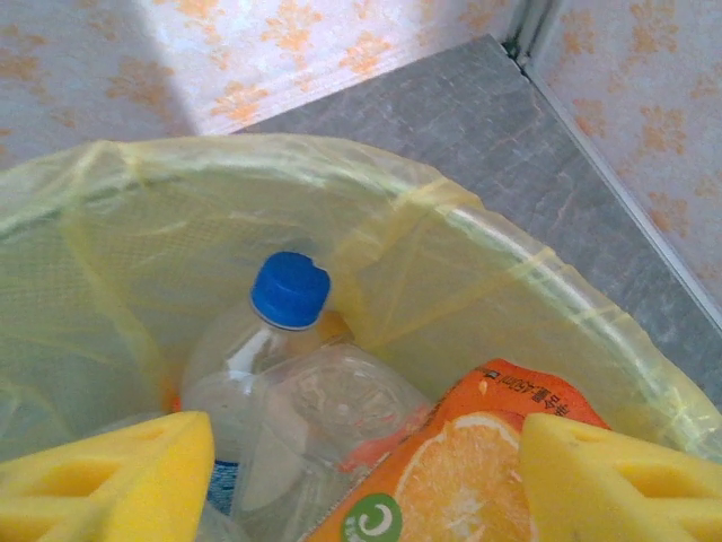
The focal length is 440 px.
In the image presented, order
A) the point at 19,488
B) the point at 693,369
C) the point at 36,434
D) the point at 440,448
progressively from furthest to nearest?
the point at 693,369 → the point at 36,434 → the point at 440,448 → the point at 19,488

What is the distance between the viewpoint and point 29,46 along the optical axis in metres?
0.317

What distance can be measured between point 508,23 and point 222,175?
1.688 feet

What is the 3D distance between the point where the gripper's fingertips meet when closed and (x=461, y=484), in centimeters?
2.9

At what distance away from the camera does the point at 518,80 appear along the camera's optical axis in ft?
1.637

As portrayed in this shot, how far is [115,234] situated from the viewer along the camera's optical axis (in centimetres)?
14.7

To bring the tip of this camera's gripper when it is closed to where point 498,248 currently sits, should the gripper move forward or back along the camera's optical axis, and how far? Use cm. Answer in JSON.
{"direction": "forward", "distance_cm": 3.3}

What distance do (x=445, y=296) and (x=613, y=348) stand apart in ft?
0.200

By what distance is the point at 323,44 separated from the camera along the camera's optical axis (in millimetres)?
432

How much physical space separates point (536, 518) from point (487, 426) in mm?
24

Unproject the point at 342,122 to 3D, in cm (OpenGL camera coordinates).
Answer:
(-2.5, 15.8, -48.0)

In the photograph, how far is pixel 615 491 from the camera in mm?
61

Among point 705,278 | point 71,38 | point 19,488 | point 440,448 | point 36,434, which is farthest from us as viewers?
point 705,278

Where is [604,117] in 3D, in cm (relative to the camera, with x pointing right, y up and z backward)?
(26.8, 16.7, -49.1)

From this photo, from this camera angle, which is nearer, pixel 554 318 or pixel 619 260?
pixel 554 318

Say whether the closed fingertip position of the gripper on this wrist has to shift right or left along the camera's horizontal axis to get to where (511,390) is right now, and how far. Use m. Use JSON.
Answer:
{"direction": "right", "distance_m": 0.038}

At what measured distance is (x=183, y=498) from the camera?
80 millimetres

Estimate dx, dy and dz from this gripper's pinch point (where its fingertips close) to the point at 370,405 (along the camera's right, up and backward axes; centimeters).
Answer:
(0.2, -1.9, -7.9)

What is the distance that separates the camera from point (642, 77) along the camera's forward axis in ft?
1.399

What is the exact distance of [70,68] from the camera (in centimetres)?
34.2

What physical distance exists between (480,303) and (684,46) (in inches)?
15.23

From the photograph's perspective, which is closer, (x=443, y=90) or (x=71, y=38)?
(x=71, y=38)

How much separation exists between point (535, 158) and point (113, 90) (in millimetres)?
406

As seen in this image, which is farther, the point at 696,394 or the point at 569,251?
the point at 569,251

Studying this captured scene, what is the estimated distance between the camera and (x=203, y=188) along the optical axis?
0.459ft

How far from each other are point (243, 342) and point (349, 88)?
38.8 cm

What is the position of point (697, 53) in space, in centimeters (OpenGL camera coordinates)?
(28.1, 18.1, -37.0)
